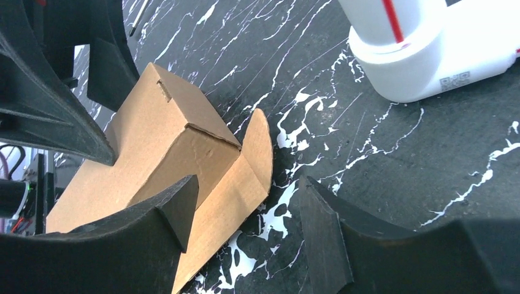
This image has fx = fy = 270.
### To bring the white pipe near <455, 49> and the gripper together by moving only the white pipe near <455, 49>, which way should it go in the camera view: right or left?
left

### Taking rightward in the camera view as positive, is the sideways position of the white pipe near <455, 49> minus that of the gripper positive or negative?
positive

